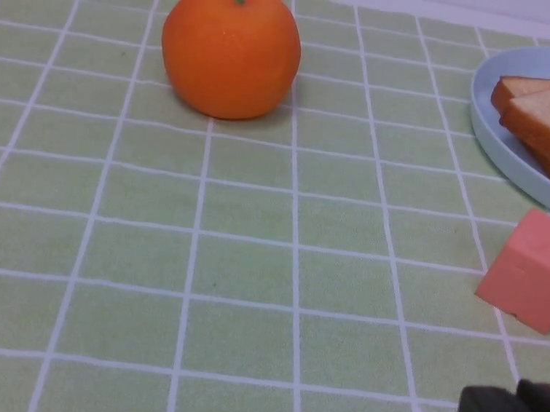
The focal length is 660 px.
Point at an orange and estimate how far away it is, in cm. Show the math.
Position in the image: (232, 57)
Opposite edges: (163, 60), (300, 60)
Size in the image = 300 − 163 = 137 px
Physical size ≈ 7.3 cm
Depth = focal length × physical size ÷ size in the image = 660 × 7.3 ÷ 137 = 35.2 cm
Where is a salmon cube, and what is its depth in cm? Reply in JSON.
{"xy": [538, 270], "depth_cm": 28.4}
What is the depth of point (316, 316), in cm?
28.4
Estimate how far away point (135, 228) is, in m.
0.299
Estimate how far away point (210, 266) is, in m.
0.292
